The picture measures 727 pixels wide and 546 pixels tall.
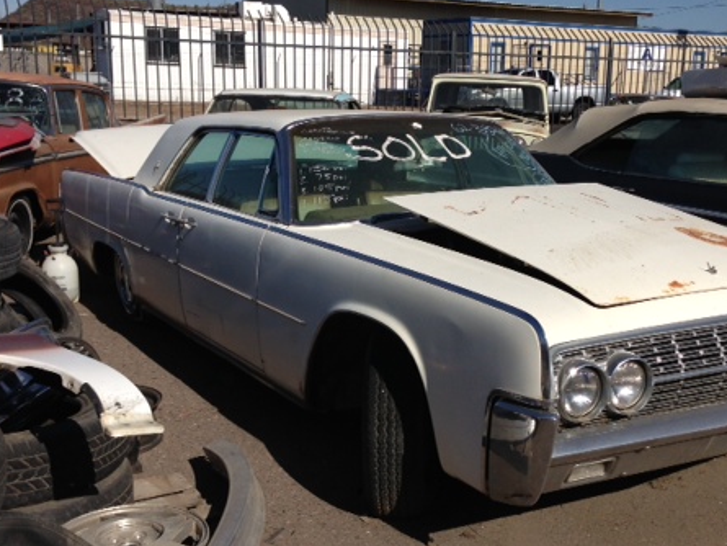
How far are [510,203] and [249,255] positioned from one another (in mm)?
1206

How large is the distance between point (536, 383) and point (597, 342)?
0.27 metres

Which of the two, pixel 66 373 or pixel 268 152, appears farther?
pixel 268 152

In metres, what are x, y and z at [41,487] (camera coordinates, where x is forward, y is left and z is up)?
(3.14, 1.04, -0.70)

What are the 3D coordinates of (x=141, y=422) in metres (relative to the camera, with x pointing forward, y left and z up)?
(2.57, 0.59, -0.40)

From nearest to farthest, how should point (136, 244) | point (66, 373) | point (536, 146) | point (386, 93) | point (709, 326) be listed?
point (66, 373) → point (709, 326) → point (136, 244) → point (536, 146) → point (386, 93)

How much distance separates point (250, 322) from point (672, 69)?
24.4 m

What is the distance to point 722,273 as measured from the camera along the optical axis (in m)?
3.45

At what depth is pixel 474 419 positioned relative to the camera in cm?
306

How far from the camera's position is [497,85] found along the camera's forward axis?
12121 mm

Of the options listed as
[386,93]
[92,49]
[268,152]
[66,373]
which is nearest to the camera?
[66,373]

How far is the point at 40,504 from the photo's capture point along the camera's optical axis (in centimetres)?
315

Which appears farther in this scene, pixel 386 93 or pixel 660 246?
pixel 386 93

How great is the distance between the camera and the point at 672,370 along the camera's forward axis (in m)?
3.13

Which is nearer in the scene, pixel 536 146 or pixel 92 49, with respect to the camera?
pixel 536 146

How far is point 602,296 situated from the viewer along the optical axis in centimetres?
315

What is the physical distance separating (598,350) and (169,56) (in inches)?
933

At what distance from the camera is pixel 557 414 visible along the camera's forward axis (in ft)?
9.54

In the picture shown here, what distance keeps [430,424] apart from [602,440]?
715 millimetres

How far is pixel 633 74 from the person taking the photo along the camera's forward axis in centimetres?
2473

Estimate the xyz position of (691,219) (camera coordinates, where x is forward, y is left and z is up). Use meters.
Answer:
(4.15, -1.46, 0.24)

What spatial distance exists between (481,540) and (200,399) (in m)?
2.03

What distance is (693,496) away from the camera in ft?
12.8
